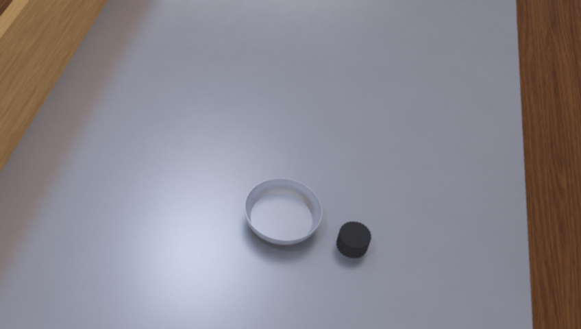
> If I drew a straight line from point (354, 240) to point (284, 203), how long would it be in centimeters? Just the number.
13
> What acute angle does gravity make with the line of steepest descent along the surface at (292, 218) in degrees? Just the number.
90
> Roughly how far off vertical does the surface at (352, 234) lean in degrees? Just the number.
90
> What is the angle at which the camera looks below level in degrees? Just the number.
48
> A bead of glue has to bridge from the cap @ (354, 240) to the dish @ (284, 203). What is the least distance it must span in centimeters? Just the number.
3
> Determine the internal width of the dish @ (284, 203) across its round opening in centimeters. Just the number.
11
